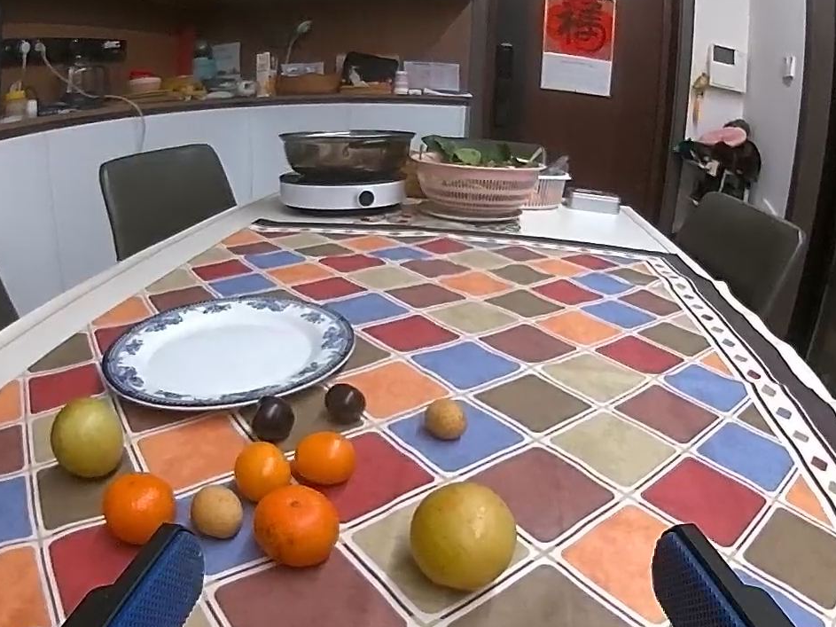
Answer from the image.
Q: Who's farther from the camera here, the yellow-green round fruit at <462, 524> or the blue-and-white plate at <221, 352>?
A: The blue-and-white plate.
Q: What gripper opening do I need for the yellow-green round fruit at <462, 524>?
A: 0.047 meters.
